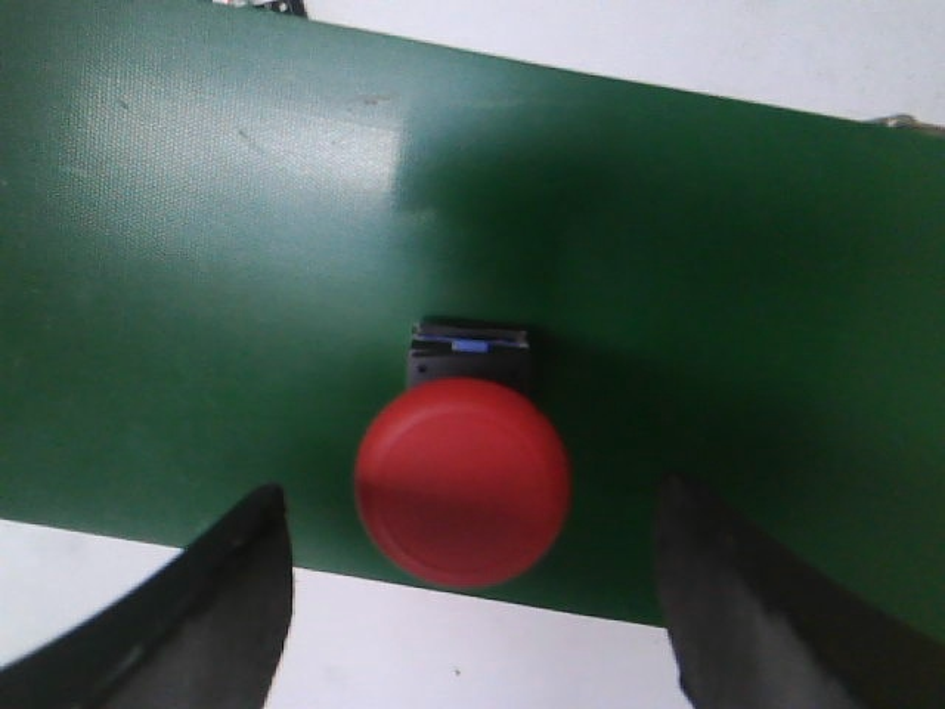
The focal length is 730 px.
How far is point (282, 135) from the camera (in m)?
0.19
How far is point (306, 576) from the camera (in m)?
0.28
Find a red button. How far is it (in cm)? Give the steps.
Location: (461, 476)
Edge pixels: (356, 483), (569, 483)
Size in the image = 569 − 356 = 213 px
Actual size ≈ 4.0 cm
Depth = focal length × actual size ÷ size in the image = 730 × 4.0 ÷ 213 = 13.7 cm
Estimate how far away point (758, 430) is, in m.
0.20
